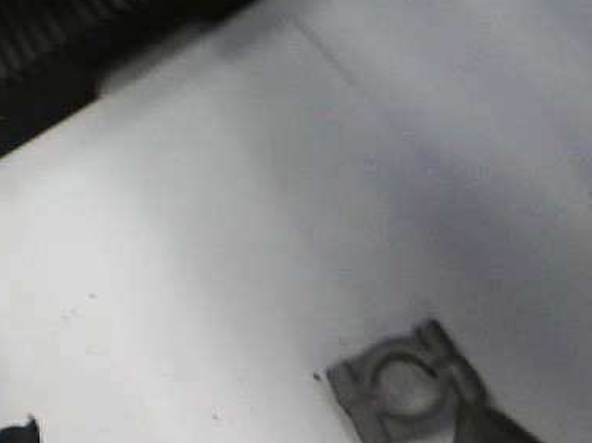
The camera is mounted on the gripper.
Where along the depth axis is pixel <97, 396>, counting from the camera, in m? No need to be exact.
0.35 m.

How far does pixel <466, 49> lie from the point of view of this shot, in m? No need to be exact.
0.41 m.

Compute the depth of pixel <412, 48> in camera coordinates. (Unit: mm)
420 mm.

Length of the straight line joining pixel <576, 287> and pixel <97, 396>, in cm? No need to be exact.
21 cm.

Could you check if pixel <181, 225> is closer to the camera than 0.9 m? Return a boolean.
True

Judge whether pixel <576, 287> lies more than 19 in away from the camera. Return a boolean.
False

